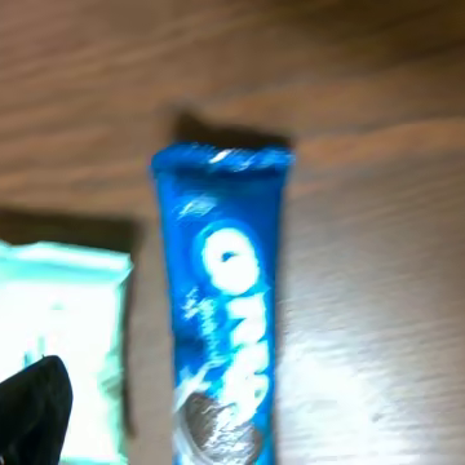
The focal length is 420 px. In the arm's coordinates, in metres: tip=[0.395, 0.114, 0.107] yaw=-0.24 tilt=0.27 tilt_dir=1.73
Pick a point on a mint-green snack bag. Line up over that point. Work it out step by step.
Mint-green snack bag: at (47, 284)
Going straight down, the gripper lands at: (298, 257)
Gap right in the picture ≈ -0.123 m
Gap up in the picture ≈ -0.012 m
Picture right, in the arm's axes = (cos(yaw), sin(yaw)) = (cos(-0.24), sin(-0.24)) = (0.971, -0.238)
Picture up, in the arm's axes = (-sin(yaw), cos(yaw)) = (0.238, 0.971)
Move = gap right × picture right + gap up × picture up = -0.123 × (0.971, -0.238) + (-0.012) × (0.238, 0.971) = (-0.122, 0.018) m
Target = tip + move = (0.395, 0.114) + (-0.122, 0.018) = (0.273, 0.132) m
Length of the move = √((-0.122)² + 0.018²) = 0.123 m
Lined up already (within 0.02 m)? 0.123 ≥ 0.02, so no
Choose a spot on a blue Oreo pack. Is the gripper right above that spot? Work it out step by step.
Blue Oreo pack: at (218, 185)
Going straight down, the gripper lands at: (298, 257)
Gap right in the picture ≈ -0.033 m
Gap up in the picture ≈ 0.038 m
Picture right, in the arm's axes = (cos(yaw), sin(yaw)) = (cos(-0.24), sin(-0.24)) = (0.971, -0.238)
Picture up, in the arm's axes = (-sin(yaw), cos(yaw)) = (0.238, 0.971)
Move = gap right × picture right + gap up × picture up = -0.033 × (0.971, -0.238) + 0.038 × (0.238, 0.971) = (-0.023, 0.045) m
Target = tip + move = (0.395, 0.114) + (-0.023, 0.045) = (0.372, 0.159) m
Length of the move = √((-0.023)² + 0.045²) = 0.051 m
Lined up (within 0.02 m)? 0.051 ≥ 0.02, so no
